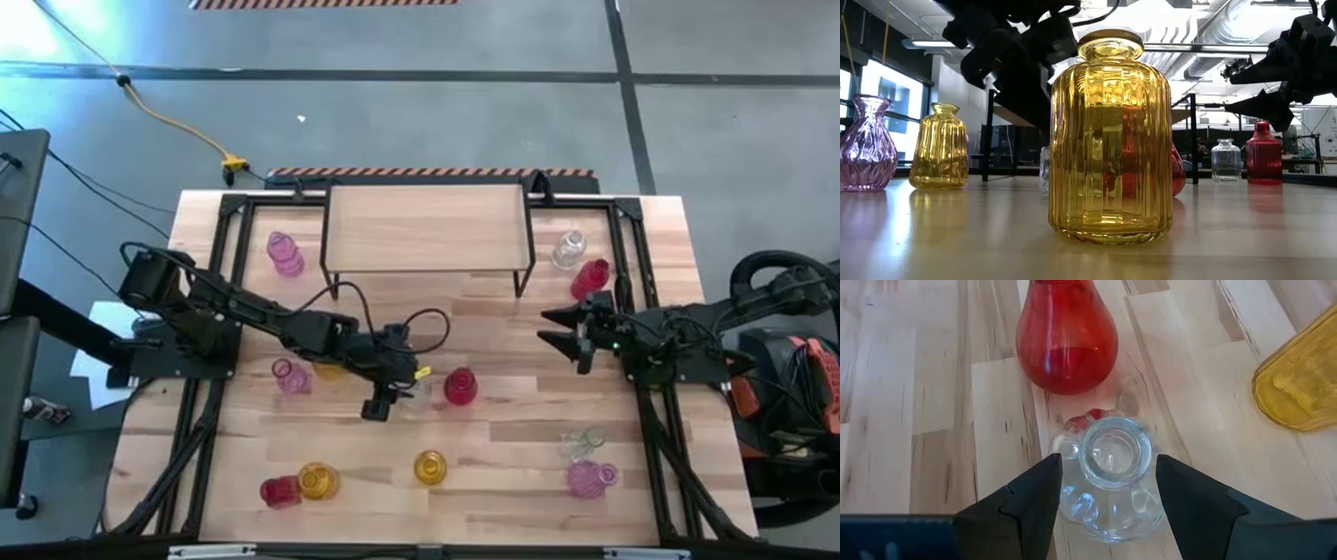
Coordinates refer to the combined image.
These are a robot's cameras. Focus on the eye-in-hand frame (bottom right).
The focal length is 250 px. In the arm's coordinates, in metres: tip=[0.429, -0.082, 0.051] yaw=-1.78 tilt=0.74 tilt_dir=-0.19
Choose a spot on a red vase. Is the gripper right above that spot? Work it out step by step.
Red vase: pixel (1065, 336)
Going straight down, the gripper lands at: (1110, 476)
Gap right in the image ≈ -0.023 m
Gap up in the image ≈ 0.069 m
Image right, in the arm's axes = (cos(yaw), sin(yaw)) = (cos(-1.78), sin(-1.78)) = (-0.208, -0.978)
Image up, in the arm's axes = (-sin(yaw), cos(yaw)) = (0.978, -0.208)
Move = gap right * image right + gap up * image up = -0.023 * (-0.208, -0.978) + 0.069 * (0.978, -0.208) = (0.072, 0.008) m
Goal = tip + move = (0.429, -0.082) + (0.072, 0.008) = (0.501, -0.074) m
Distance to move = sqrt(0.072^2 + 0.008^2) = 0.072 m
Lined up (within 0.02 m)? 0.072 >= 0.02, so no
